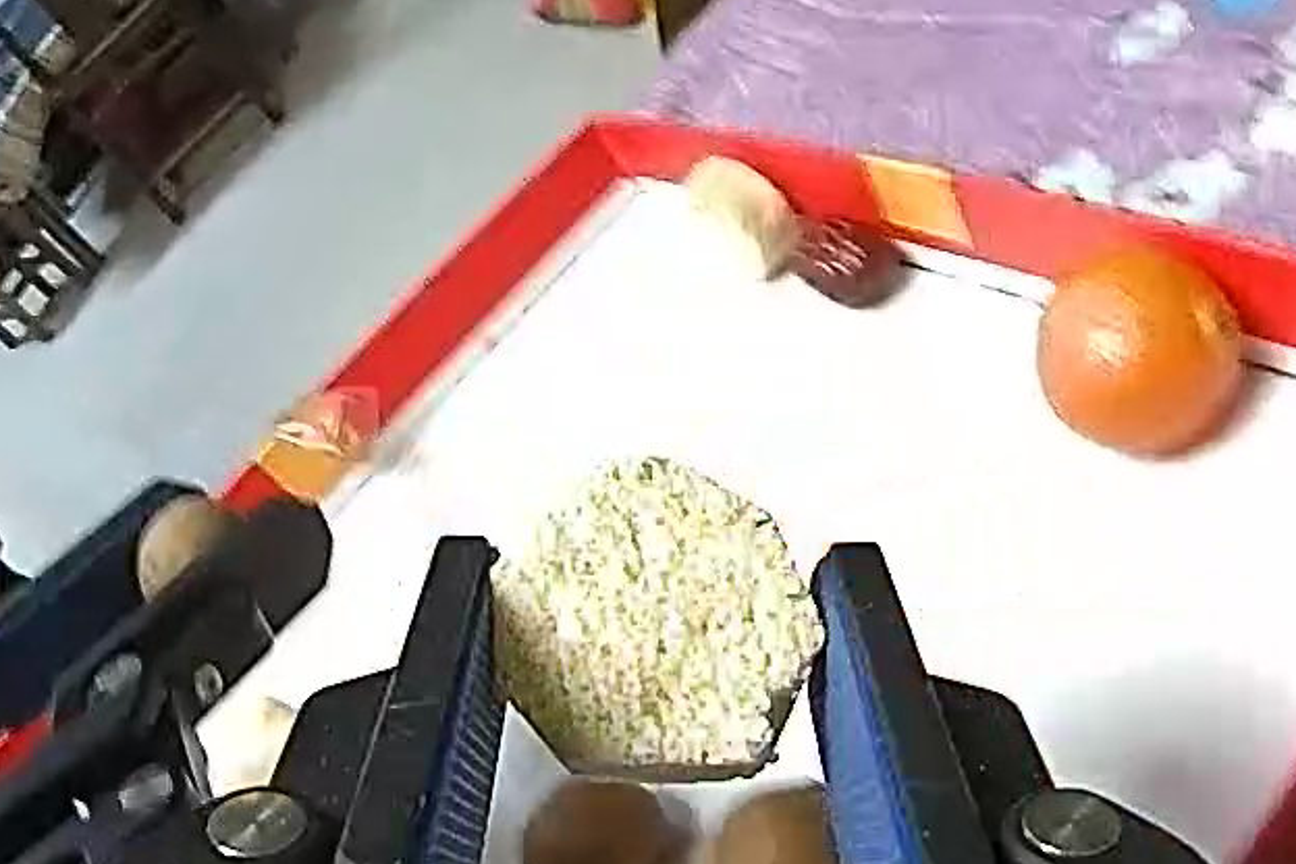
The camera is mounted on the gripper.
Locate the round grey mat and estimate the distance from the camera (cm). not in frame
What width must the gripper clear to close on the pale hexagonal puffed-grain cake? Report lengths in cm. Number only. 3.0
